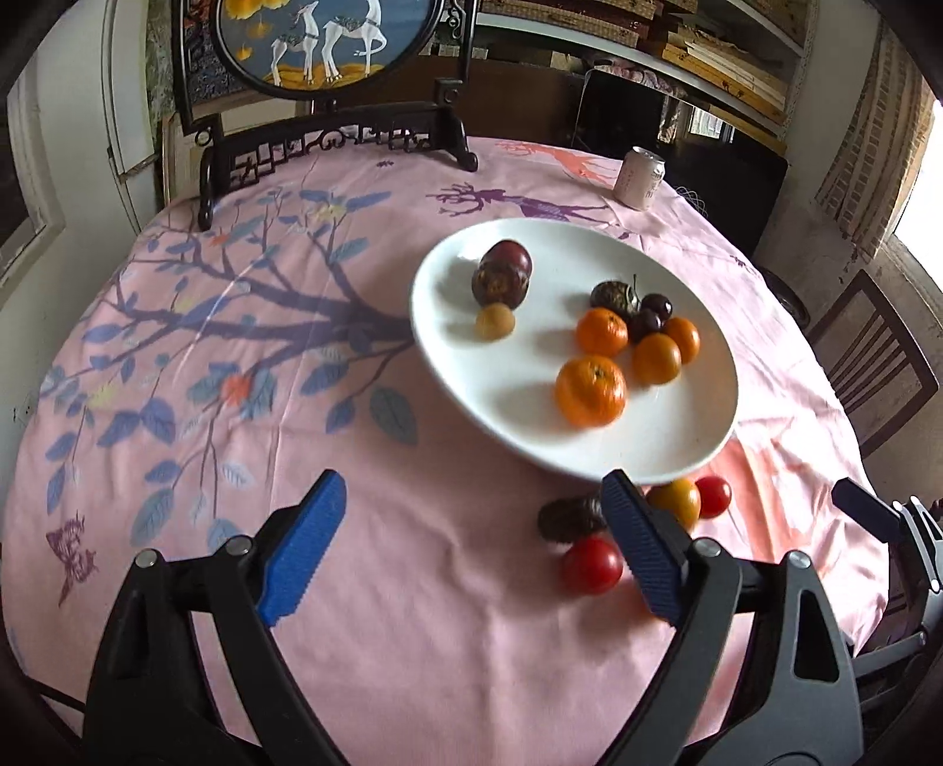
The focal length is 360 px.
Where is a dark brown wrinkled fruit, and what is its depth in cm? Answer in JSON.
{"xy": [495, 283], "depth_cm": 24.5}
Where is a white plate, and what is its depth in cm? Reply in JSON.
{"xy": [669, 429], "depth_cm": 22.2}
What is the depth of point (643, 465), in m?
0.196
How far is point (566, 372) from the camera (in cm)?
20.3
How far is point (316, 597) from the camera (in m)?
0.141
